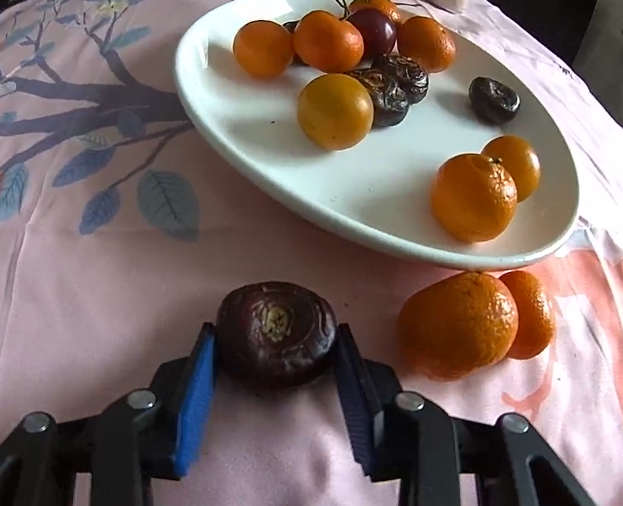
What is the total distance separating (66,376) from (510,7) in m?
2.039

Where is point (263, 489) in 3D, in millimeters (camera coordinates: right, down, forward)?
(-14, 78, 101)

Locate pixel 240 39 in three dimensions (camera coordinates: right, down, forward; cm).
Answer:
(-3.8, -12.2, 17.9)

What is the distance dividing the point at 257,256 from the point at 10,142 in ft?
0.549

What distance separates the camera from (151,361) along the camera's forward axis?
115 mm

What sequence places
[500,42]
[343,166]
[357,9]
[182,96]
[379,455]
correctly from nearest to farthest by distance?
[379,455] → [182,96] → [343,166] → [357,9] → [500,42]

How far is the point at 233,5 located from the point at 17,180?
6.91 inches

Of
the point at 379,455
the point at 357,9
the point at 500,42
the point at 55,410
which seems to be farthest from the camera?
the point at 500,42

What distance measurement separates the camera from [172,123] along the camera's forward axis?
0.575ft

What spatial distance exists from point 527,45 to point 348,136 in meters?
0.436

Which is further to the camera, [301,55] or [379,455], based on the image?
[301,55]

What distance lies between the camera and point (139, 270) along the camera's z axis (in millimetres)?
131

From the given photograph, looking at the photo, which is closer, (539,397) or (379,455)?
(379,455)

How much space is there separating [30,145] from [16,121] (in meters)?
0.035

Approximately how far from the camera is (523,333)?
12.5 centimetres

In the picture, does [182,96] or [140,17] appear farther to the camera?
[140,17]

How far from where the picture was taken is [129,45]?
212 millimetres

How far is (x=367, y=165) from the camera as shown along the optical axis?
17.6cm

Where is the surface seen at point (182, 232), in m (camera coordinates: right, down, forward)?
(-0.053, -0.008, 0.144)

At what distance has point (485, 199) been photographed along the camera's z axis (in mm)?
137

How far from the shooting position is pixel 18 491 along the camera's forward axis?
40mm

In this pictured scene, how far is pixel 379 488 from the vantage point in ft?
0.351

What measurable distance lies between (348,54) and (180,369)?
0.572 feet
